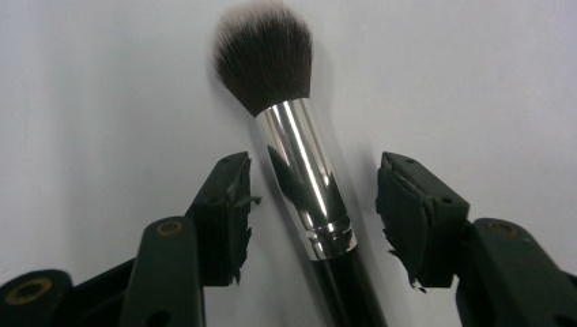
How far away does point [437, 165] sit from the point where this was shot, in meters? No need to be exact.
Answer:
I'd estimate 0.11 m.
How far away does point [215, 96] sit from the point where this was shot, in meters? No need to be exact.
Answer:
I'd estimate 0.11 m.
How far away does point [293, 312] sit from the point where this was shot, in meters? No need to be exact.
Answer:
I'd estimate 0.11 m.
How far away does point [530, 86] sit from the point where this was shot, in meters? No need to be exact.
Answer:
I'd estimate 0.12 m.
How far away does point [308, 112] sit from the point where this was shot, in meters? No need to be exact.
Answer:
I'd estimate 0.09 m.
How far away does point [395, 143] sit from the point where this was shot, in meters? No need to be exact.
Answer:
I'd estimate 0.11 m.
